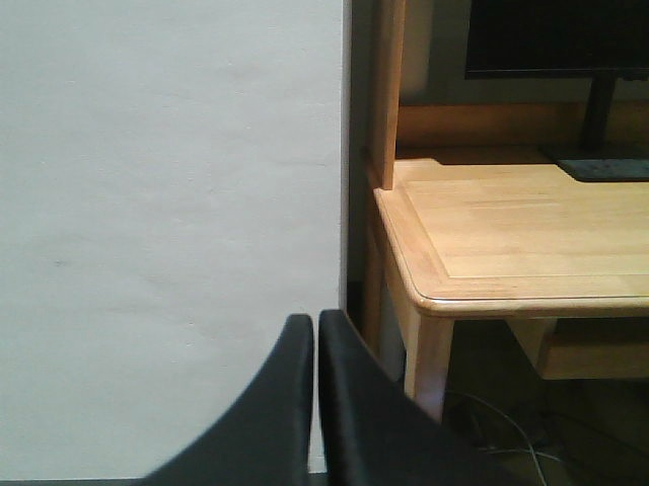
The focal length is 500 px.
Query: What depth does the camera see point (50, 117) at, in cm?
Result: About 71.4 cm.
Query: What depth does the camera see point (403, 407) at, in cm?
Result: About 7.8 cm from the camera.
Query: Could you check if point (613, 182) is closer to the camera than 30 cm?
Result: No.
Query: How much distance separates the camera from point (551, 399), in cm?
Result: Depth: 134.5 cm.
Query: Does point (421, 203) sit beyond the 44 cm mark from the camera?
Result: Yes.
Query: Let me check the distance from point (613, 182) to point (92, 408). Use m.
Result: Somewhere around 0.980 m.
